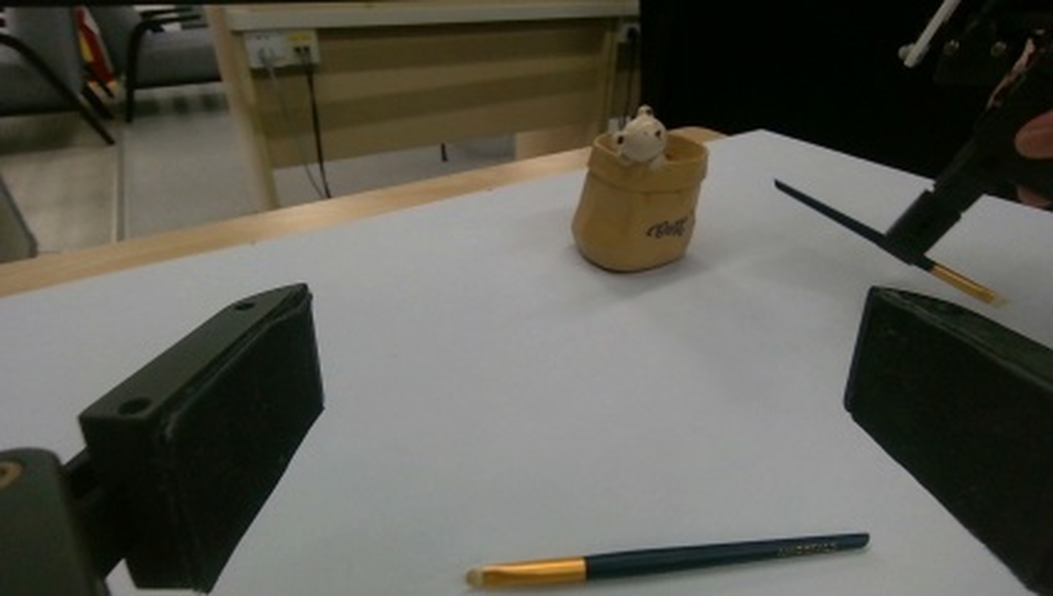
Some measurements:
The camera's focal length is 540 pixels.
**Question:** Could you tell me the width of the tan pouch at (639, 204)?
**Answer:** 0.076 m.

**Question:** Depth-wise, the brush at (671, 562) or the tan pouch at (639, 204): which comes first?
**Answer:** The brush.

